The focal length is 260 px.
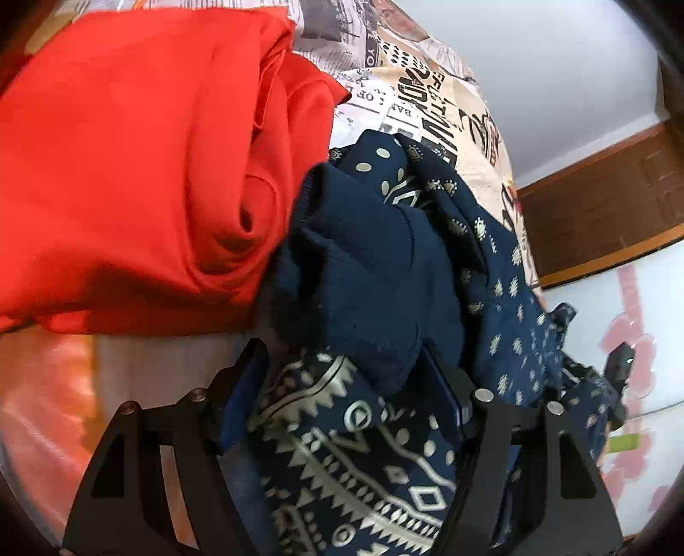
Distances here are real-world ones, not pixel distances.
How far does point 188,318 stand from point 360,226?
0.259 ft

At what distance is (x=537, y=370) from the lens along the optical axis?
0.17 m

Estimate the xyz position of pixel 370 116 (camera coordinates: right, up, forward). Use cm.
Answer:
(2.2, 12.8, 18.1)

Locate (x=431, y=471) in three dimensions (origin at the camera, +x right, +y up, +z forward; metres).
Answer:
(0.042, -0.094, 0.095)

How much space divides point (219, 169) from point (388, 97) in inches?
7.36

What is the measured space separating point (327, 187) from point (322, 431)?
0.275 feet

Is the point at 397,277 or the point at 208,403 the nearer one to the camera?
the point at 208,403

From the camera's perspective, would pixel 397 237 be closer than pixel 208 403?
No

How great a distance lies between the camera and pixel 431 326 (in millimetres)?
112

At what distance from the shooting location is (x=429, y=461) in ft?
0.32

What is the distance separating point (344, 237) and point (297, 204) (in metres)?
0.02

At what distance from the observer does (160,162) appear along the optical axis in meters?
0.07

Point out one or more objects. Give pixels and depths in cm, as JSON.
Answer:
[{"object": "plain navy cuff", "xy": [364, 274], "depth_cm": 8.6}, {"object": "printed bedspread", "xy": [432, 99], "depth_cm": 27.5}, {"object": "folded red garment", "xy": [141, 171], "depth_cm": 6.3}]

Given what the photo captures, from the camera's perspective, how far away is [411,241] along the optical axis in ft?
0.36

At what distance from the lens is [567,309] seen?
10.89 inches

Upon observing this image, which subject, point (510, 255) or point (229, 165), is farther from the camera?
point (510, 255)

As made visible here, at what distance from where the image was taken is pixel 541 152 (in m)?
1.37

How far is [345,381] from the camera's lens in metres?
0.08
